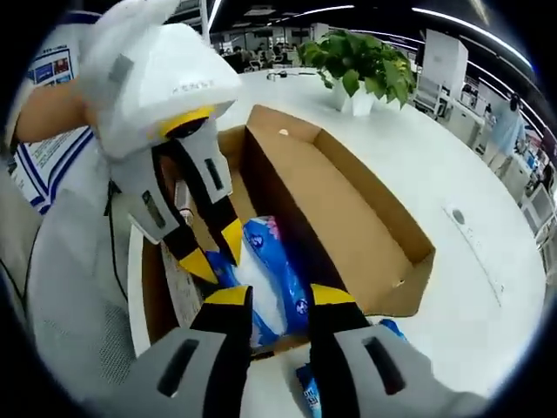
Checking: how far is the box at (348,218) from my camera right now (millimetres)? 189
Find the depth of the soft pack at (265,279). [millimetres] 159
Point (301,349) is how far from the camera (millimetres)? 150
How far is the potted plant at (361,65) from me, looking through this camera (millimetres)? 349
